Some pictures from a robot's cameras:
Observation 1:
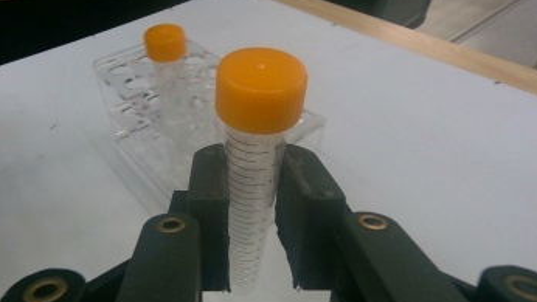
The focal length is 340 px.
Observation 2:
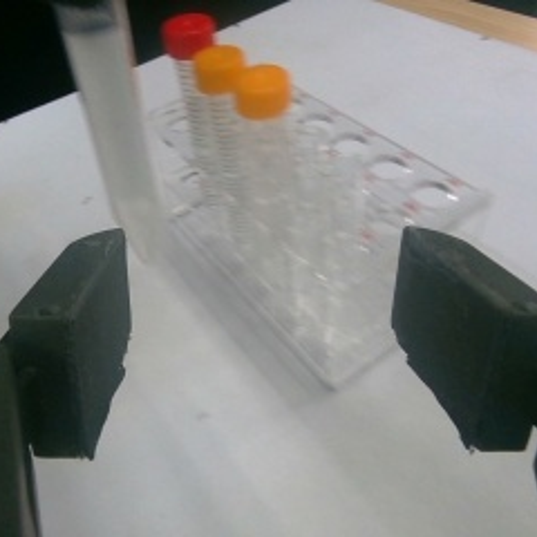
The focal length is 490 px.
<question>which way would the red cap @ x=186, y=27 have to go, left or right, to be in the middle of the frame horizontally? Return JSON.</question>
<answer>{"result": "right"}</answer>
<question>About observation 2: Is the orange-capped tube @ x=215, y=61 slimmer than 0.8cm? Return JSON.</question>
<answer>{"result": false}</answer>
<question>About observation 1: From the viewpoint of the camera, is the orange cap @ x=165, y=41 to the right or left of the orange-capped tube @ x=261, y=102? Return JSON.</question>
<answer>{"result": "left"}</answer>
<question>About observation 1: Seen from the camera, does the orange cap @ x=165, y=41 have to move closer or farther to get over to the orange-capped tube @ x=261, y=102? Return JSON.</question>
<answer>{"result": "closer"}</answer>
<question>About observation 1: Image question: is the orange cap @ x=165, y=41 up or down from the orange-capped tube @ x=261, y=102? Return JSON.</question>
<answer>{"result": "up"}</answer>
